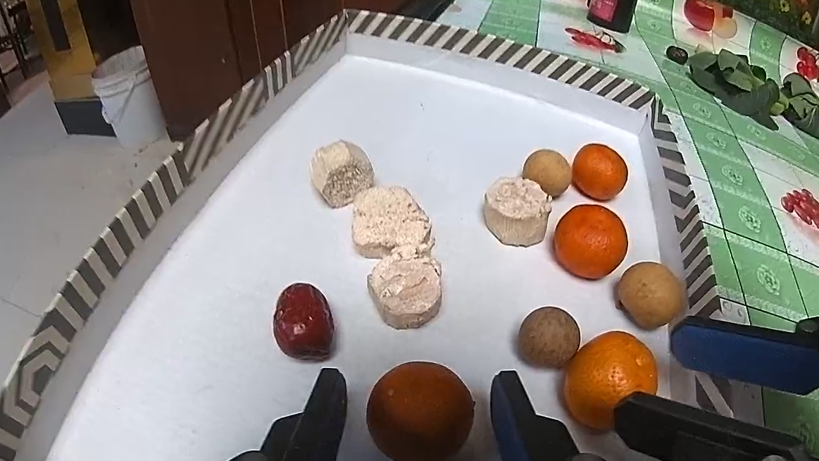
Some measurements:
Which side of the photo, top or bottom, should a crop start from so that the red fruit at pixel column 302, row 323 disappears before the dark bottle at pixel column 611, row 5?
bottom

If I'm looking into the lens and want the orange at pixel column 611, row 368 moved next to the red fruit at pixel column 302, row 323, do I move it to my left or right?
right

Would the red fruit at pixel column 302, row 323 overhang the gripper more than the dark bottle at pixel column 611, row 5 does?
no

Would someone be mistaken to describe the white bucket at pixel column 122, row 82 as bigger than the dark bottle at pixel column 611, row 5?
no

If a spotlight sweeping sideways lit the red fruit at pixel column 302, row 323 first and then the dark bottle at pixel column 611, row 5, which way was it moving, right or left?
right

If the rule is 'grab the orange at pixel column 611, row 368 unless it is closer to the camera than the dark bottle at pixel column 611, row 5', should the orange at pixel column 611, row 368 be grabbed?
no

